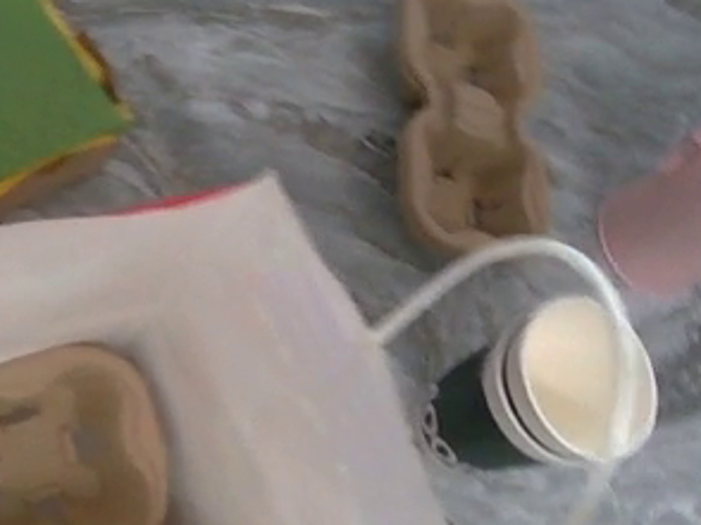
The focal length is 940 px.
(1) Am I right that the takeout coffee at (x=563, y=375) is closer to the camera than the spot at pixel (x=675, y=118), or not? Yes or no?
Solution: Yes.
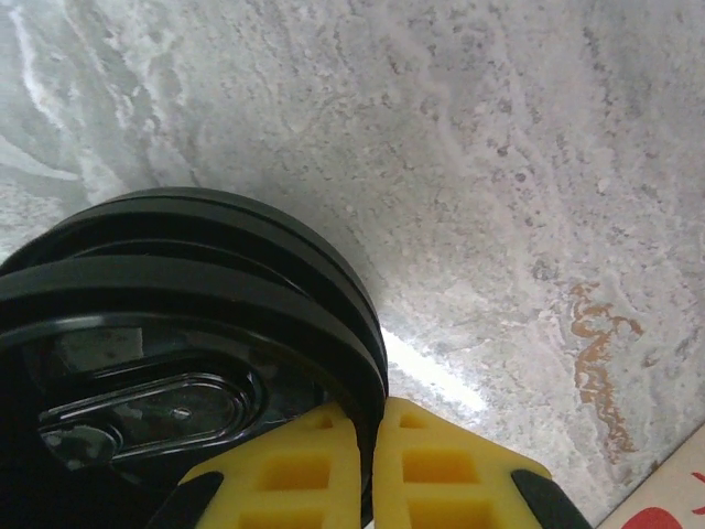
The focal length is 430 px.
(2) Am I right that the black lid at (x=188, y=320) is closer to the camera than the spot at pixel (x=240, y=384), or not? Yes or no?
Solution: Yes.
